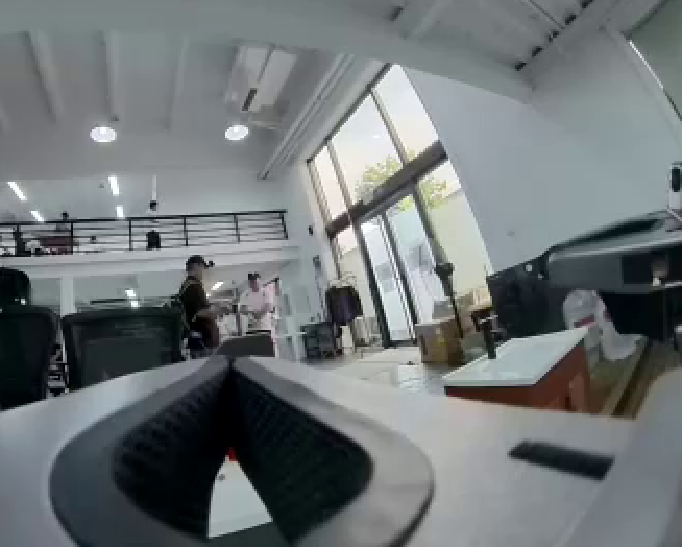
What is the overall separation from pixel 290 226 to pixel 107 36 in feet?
17.675

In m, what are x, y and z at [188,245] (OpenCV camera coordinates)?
(-3.014, -0.500, 5.778)

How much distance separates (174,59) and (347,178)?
13.440 ft

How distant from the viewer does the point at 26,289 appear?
796mm

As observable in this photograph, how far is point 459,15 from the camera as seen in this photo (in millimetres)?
2002

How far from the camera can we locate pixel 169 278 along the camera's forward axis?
18.088 feet

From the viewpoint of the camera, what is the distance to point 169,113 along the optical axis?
17.404 feet

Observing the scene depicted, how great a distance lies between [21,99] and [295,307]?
7047mm

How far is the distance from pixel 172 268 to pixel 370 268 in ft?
12.525

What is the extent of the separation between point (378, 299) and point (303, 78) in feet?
14.530

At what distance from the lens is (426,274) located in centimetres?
516.2

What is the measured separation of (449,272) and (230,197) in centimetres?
498.0

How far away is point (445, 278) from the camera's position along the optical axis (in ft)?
13.180

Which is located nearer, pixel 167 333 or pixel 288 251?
pixel 167 333

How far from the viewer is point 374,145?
218.51 inches

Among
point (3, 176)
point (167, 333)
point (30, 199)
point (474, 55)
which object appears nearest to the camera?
point (167, 333)

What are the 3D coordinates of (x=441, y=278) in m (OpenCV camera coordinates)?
(1.224, 0.080, 4.055)

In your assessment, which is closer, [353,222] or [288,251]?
[353,222]

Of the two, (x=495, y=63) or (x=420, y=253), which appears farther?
(x=420, y=253)

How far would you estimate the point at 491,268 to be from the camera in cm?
412.0

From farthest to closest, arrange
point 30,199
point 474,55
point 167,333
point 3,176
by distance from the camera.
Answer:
point 30,199 > point 3,176 > point 474,55 > point 167,333

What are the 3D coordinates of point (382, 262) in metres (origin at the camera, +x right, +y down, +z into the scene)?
(0.754, -0.199, 5.932)

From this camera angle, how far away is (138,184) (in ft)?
18.258
